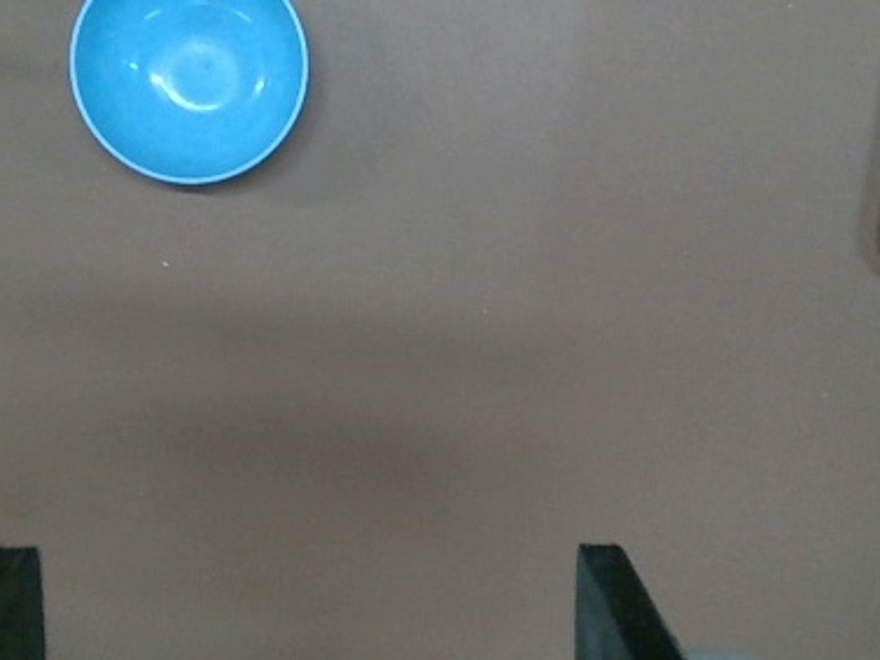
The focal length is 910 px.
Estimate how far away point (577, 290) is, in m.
0.588
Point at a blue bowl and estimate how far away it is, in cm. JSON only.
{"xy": [187, 43], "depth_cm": 54.8}
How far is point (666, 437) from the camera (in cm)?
60.0
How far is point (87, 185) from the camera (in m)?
0.572
